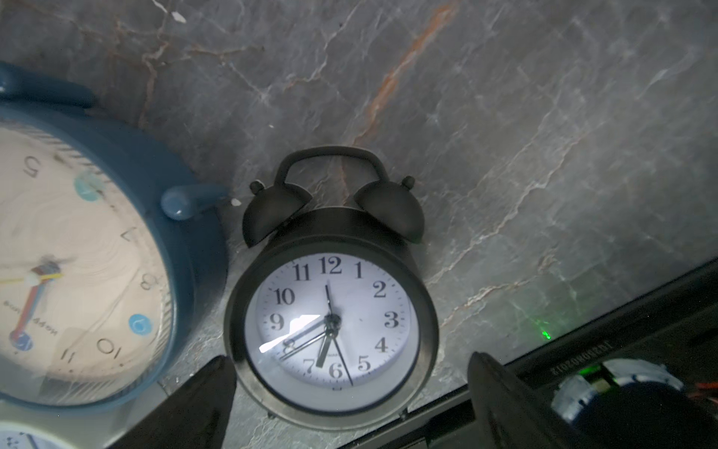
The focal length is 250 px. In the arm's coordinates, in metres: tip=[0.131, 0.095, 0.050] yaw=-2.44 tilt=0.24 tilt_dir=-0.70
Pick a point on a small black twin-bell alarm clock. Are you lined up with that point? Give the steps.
Small black twin-bell alarm clock: pixel (330, 318)
Spot straight below the gripper: (354, 344)
Gap right in the image ≈ -0.010 m
Gap up in the image ≈ 0.011 m
Image right, in the arm's axes = (cos(yaw), sin(yaw)) = (cos(-2.44), sin(-2.44)) = (-0.764, -0.645)
Image up, in the arm's axes = (-sin(yaw), cos(yaw)) = (0.645, -0.764)
Move = gap right * image right + gap up * image up = -0.010 * (-0.764, -0.645) + 0.011 * (0.645, -0.764) = (0.015, -0.002) m
Goal = tip + move = (0.131, 0.095) + (0.015, -0.002) = (0.146, 0.093) m
Distance to move = sqrt(0.015^2 + (-0.002)^2) = 0.015 m
Lined up (within 0.02 m)? 0.015 < 0.02, so yes
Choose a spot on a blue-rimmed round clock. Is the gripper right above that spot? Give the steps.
Blue-rimmed round clock: pixel (77, 264)
Spot straight below the gripper: (354, 344)
Gap right in the image ≈ -0.117 m
Gap up in the image ≈ 0.031 m
Image right, in the arm's axes = (cos(yaw), sin(yaw)) = (cos(-2.44), sin(-2.44)) = (-0.764, -0.645)
Image up, in the arm's axes = (-sin(yaw), cos(yaw)) = (0.645, -0.764)
Move = gap right * image right + gap up * image up = -0.117 * (-0.764, -0.645) + 0.031 * (0.645, -0.764) = (0.109, 0.052) m
Goal = tip + move = (0.131, 0.095) + (0.109, 0.052) = (0.240, 0.147) m
Distance to move = sqrt(0.109^2 + 0.052^2) = 0.121 m
Lined up (within 0.02 m)? 0.121 >= 0.02, so no
